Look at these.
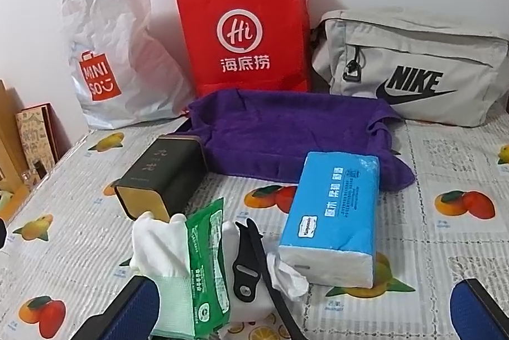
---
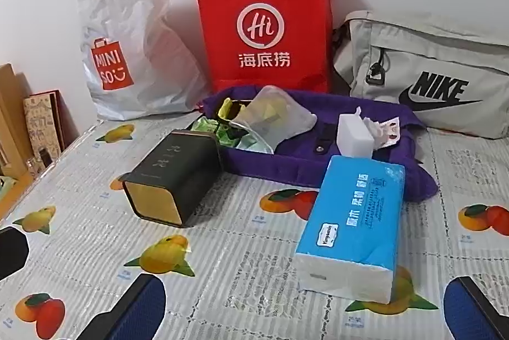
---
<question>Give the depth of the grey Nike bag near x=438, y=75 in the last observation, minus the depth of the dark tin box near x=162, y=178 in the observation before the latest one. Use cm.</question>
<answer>11.8 cm</answer>
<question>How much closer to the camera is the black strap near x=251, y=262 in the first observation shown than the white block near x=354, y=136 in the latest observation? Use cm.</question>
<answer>13.0 cm</answer>
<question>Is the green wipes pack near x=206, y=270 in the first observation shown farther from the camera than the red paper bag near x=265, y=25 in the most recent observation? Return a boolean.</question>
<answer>False</answer>
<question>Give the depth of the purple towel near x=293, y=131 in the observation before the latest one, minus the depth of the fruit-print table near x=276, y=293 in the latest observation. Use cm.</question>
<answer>25.1 cm</answer>
